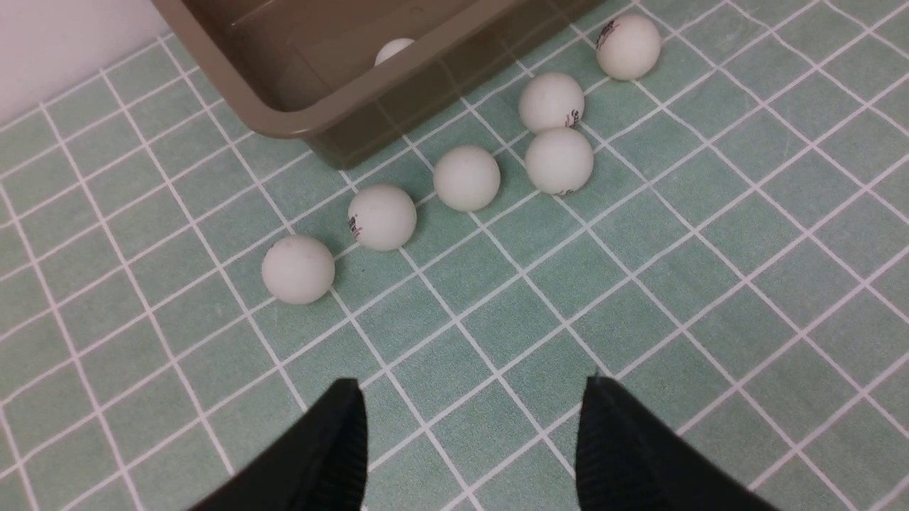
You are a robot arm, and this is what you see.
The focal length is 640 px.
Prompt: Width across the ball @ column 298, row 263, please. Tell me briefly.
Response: Probably around 4.0 cm.

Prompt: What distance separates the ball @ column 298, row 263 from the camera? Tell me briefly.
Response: About 35.2 cm.

